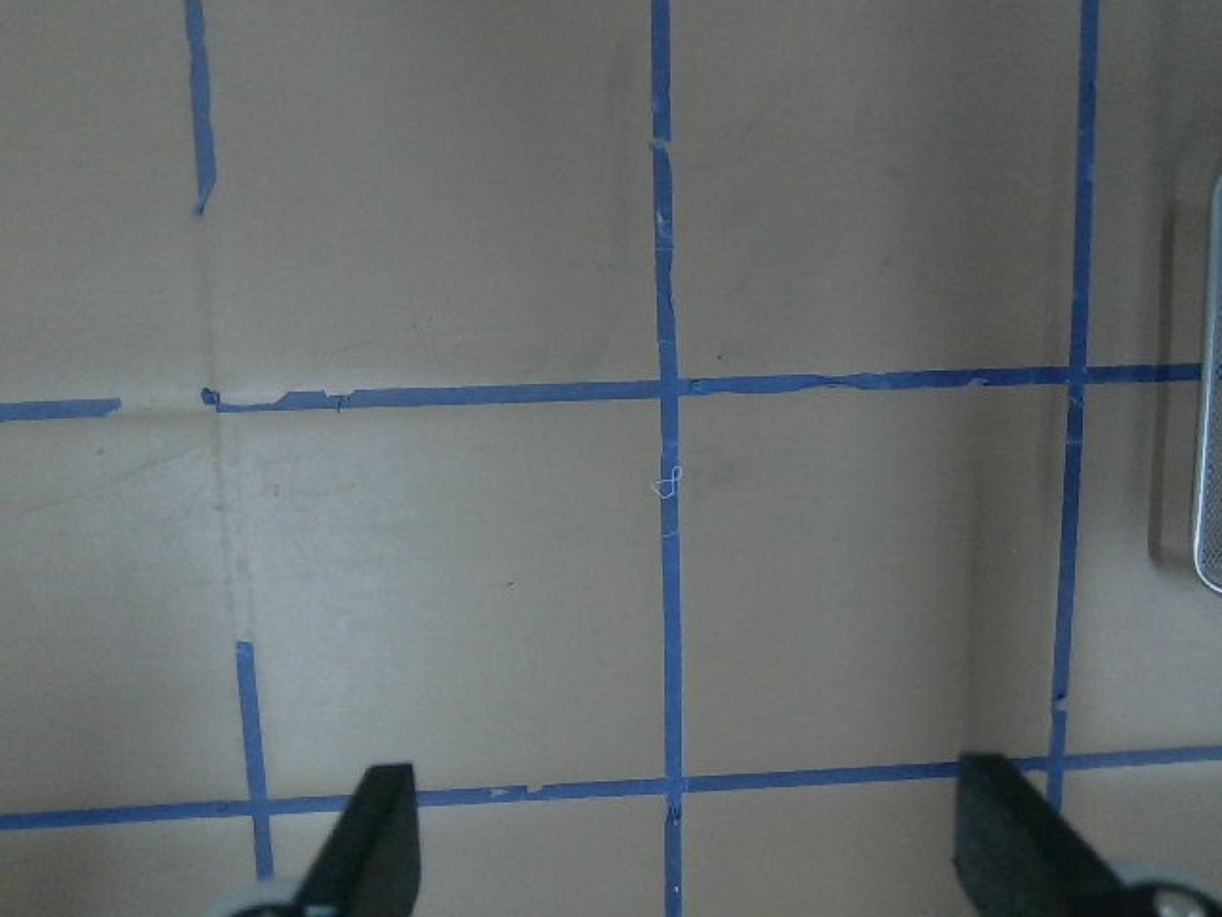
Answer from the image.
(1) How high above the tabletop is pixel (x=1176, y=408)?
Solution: 0 millimetres.
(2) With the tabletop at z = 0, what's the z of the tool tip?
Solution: 349 millimetres.
